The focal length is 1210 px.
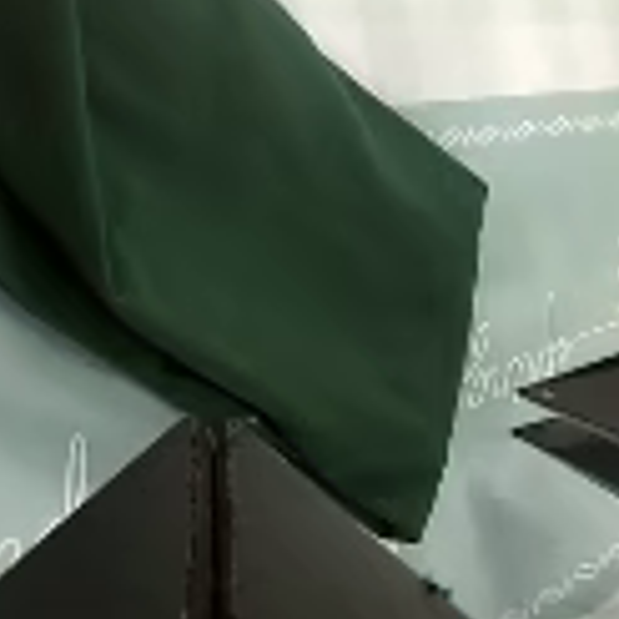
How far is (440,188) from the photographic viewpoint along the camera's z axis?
546 millimetres

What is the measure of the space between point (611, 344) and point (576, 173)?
0.097 meters

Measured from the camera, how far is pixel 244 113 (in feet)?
1.482

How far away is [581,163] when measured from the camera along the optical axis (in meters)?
0.693

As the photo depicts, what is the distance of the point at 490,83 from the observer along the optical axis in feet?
2.090

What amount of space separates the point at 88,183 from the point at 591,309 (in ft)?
1.194

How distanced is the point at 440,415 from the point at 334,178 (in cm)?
11.4

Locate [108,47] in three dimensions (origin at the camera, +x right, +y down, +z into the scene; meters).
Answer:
(-0.069, -0.090, 0.408)

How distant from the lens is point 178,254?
43.2cm

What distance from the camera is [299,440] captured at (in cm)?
46.8

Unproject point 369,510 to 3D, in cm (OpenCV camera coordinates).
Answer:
(2.5, 8.3, 50.1)

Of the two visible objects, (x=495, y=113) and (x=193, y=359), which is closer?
(x=193, y=359)

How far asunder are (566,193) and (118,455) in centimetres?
34.8

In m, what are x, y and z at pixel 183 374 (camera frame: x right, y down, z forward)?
(-0.046, 0.024, 0.443)

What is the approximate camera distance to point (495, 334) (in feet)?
1.970

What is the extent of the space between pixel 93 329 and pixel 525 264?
286 millimetres

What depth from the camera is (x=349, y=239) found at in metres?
0.498

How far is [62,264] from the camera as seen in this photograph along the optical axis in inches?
15.89

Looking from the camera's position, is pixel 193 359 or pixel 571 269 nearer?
pixel 193 359

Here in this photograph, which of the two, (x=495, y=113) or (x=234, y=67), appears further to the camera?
(x=495, y=113)

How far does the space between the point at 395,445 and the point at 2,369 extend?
0.586 ft
